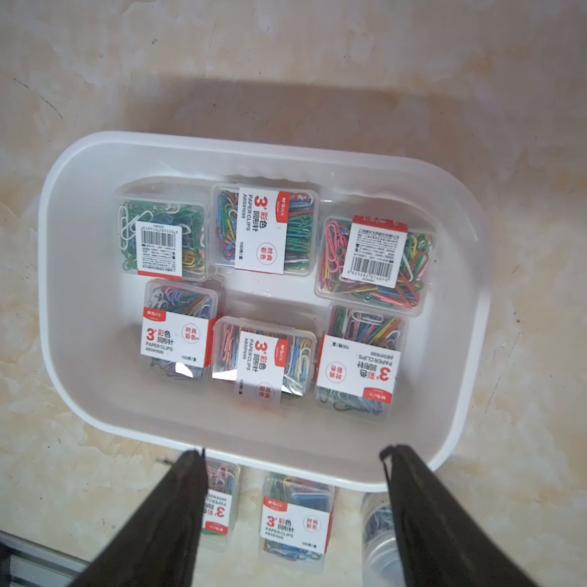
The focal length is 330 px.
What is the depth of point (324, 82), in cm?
21.9
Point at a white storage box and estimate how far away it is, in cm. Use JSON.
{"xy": [298, 439], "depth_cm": 21.3}
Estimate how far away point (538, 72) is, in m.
0.199
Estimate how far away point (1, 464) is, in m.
0.310
